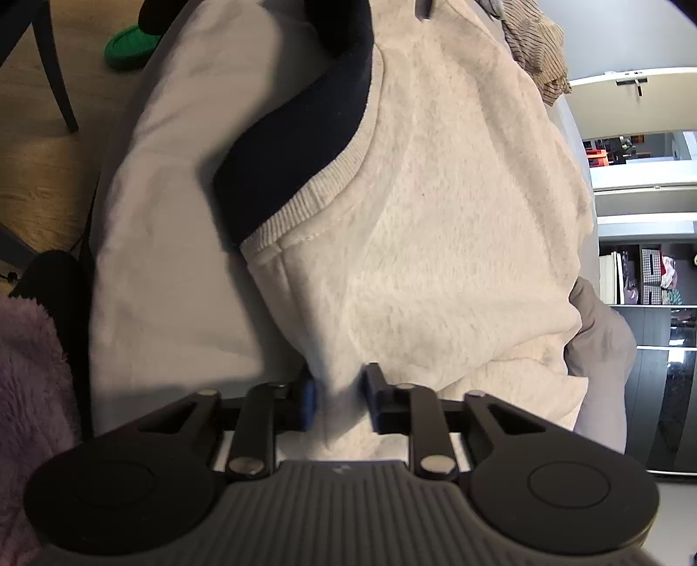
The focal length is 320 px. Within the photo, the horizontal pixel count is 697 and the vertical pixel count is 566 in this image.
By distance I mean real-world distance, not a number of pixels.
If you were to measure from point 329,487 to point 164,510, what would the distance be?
0.030 meters

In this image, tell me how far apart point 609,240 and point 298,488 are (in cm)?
278.5

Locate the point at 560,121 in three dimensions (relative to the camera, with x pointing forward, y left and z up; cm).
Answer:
(78.0, -71.1, 56.2)

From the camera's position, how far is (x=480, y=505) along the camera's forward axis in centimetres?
4.3

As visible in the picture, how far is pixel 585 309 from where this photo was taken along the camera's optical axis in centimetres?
59.9

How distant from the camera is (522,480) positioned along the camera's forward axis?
47mm

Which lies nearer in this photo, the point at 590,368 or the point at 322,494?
the point at 322,494

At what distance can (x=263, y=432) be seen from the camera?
0.068 m

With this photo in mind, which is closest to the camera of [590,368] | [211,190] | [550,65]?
[211,190]

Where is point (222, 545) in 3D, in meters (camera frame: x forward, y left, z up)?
(0.035, 0.018, -0.037)

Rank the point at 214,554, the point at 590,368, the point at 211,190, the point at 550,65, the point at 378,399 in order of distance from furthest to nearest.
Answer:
the point at 590,368
the point at 550,65
the point at 211,190
the point at 378,399
the point at 214,554

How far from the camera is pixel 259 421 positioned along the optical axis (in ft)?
0.239

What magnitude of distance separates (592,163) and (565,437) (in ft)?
14.006

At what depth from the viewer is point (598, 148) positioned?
2.769 metres

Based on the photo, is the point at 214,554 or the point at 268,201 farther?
the point at 268,201

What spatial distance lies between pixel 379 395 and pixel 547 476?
0.058m

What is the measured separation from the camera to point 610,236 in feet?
6.003

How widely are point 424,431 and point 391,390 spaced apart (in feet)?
0.099

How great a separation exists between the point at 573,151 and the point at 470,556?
52.17 inches

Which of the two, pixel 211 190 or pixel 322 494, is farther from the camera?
pixel 211 190

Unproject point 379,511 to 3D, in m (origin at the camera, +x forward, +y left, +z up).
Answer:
(0.045, -0.006, -0.036)

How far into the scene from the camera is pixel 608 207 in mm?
2749

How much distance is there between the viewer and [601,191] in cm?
267.4
